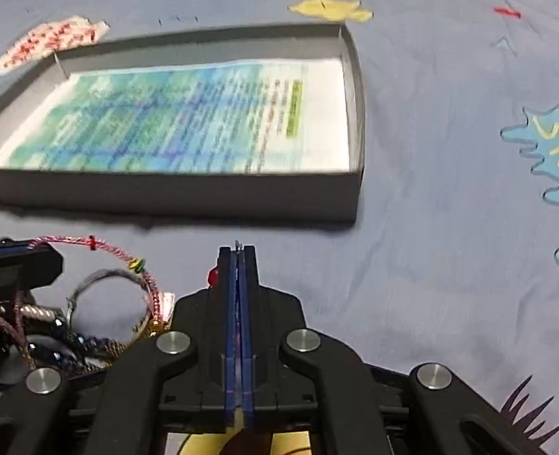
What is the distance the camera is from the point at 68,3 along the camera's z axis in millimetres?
541

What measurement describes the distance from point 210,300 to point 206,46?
0.975 feet

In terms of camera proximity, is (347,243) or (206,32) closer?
(347,243)

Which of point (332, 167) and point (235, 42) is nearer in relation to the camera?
point (332, 167)

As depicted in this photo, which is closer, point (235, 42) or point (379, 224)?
point (379, 224)

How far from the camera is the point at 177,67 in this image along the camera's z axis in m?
0.348

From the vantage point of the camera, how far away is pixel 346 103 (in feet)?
0.936

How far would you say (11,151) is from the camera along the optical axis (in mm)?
283

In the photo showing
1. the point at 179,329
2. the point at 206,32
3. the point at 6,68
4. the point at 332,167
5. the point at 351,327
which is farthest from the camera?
the point at 6,68

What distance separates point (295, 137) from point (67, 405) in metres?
0.227

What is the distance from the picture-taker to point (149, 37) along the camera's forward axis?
33.3cm

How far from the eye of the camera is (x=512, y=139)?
25.1 cm

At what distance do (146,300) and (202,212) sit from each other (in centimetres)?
5.6

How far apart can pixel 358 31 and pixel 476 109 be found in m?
0.161

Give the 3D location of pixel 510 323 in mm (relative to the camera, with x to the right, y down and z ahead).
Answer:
(108, 48, 168)

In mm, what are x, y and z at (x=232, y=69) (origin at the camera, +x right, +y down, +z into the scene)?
(-40, -135, 335)

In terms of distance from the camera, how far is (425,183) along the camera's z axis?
0.231m

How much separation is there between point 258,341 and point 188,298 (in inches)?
0.94

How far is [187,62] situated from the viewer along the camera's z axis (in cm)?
34.4

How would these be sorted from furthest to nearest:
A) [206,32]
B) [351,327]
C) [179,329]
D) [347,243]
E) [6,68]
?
[6,68] > [206,32] > [347,243] > [351,327] > [179,329]

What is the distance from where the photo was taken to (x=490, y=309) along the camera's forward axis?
17.3 cm

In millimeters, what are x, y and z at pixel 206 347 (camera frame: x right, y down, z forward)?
(-15, 26, 85)

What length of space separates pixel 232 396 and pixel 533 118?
0.297 meters
